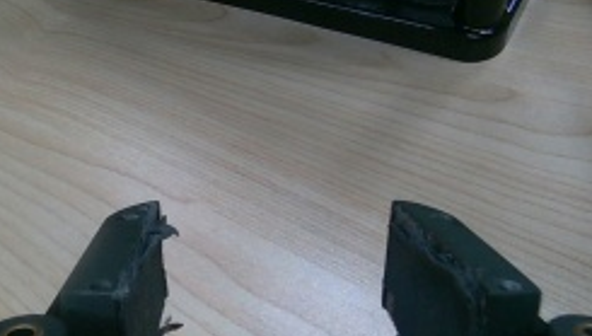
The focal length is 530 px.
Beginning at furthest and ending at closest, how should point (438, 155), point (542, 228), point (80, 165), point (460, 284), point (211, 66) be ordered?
point (211, 66), point (80, 165), point (438, 155), point (542, 228), point (460, 284)

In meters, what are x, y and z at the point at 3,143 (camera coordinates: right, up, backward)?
(-0.137, 0.012, -0.233)

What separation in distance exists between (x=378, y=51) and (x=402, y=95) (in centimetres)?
2.6

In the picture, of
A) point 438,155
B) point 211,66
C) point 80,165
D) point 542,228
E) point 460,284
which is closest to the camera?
point 460,284

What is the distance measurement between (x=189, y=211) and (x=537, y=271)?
0.119 metres

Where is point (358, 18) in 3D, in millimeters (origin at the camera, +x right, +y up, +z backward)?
(25, 62, -231)

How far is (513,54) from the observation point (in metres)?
0.219

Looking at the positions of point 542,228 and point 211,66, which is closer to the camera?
point 542,228

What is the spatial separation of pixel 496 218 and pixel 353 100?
72 mm

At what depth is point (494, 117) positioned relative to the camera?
0.669 feet

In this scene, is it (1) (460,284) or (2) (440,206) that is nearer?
(1) (460,284)

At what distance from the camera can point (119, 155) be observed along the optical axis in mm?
219

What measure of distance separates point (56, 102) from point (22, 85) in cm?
2.7

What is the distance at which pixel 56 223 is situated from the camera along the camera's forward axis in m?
0.204

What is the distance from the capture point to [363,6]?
0.231m

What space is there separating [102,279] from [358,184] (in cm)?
13.5

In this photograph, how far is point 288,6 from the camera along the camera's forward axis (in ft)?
0.806

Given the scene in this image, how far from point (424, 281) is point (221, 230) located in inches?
4.51

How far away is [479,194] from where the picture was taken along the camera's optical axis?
18.6 cm

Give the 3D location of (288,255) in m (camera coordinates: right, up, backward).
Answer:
(-0.003, -0.031, -0.183)

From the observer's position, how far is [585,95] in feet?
0.669

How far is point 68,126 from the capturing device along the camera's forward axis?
233 millimetres

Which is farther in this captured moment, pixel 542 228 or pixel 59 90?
pixel 59 90
